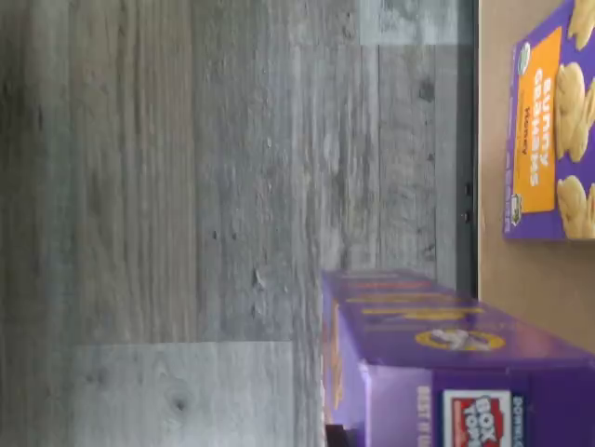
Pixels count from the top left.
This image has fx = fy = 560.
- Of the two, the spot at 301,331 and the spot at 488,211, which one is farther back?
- the spot at 301,331
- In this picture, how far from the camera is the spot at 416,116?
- 0.475 meters
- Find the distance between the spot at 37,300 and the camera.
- 0.472 meters
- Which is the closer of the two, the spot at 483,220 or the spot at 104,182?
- the spot at 483,220
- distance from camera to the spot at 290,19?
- 0.473 meters
